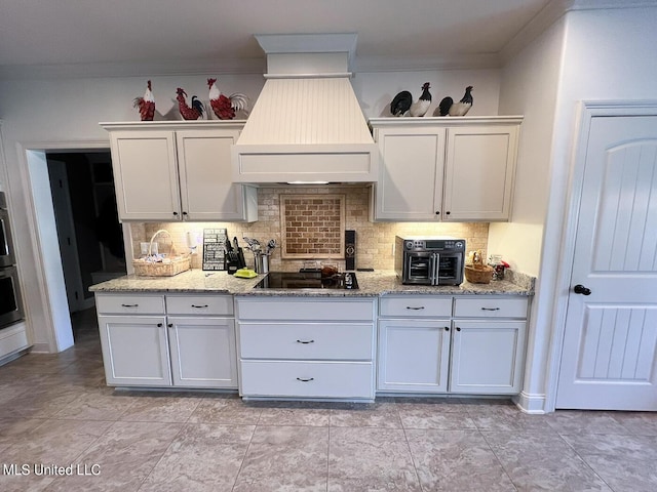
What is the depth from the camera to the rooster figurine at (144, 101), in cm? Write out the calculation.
Opposite edges: (147, 80), (147, 121)
Physical size across the view ≈ 32.8 cm
Apparent size = 121 − 80 = 41 px
Focal length ≈ 290 px
Distance from the camera = focal length × physical size / apparent size = 290 × 32.8 / 41 = 232.0 cm
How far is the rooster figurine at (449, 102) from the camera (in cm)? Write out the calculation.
Opposite edges: (434, 114), (473, 96)
Physical size across the view ≈ 33.2 cm
Apparent size = √((473 − 434)² + (114 − 96)²) = 43 px
Distance from the camera = focal length × physical size / apparent size = 290 × 33.2 / 43 = 223.9 cm
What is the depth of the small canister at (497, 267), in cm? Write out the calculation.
Opposite edges: (493, 254), (501, 280)
Physical size across the view ≈ 21.5 cm
Apparent size = √((501 − 493)² + (280 − 254)²) = 27 px
Distance from the camera = focal length × physical size / apparent size = 290 × 21.5 / 27 = 230.9 cm
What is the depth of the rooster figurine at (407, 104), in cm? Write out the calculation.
Opposite edges: (390, 102), (431, 102)
Physical size across the view ≈ 31.7 cm
Apparent size = 431 − 390 = 41 px
Distance from the camera = focal length × physical size / apparent size = 290 × 31.7 / 41 = 224.2 cm
